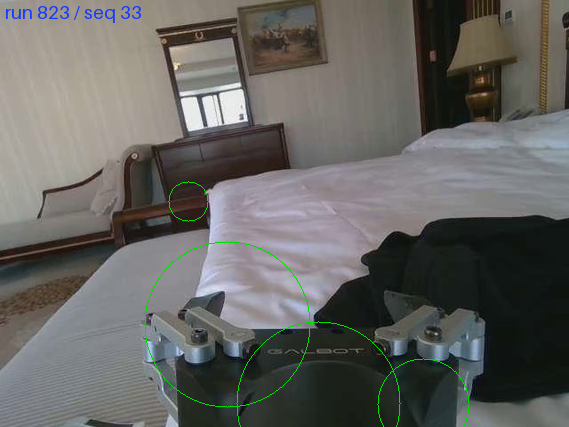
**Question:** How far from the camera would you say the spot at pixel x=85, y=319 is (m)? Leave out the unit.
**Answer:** 0.90

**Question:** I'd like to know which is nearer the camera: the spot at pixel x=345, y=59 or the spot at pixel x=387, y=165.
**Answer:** spot at pixel x=387, y=165

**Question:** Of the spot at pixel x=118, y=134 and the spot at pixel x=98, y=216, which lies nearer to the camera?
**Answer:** spot at pixel x=98, y=216

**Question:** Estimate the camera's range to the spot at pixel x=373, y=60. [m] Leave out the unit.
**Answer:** 3.61

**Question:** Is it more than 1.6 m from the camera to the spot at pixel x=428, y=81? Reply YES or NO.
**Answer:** YES

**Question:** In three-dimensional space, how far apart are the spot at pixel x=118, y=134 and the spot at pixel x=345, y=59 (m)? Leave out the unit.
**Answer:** 2.38

